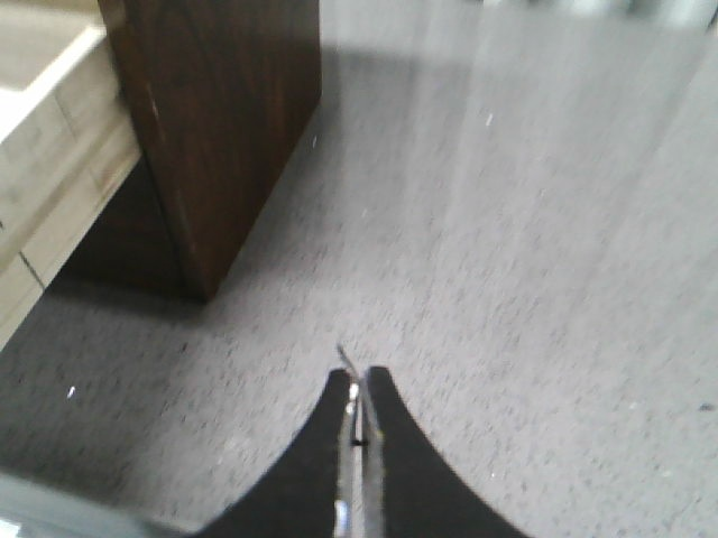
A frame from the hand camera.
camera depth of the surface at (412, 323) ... 13.5 inches.
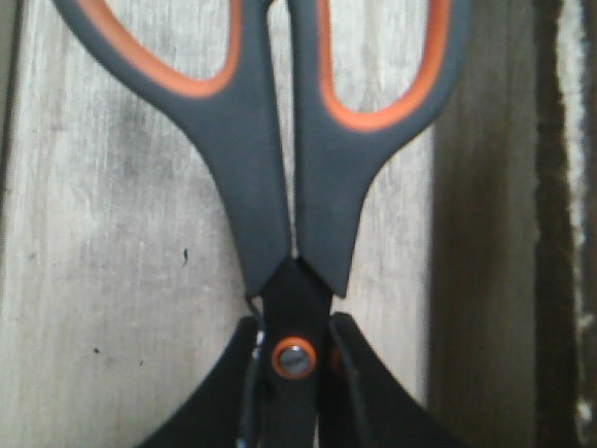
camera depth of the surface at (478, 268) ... 6.8 inches.
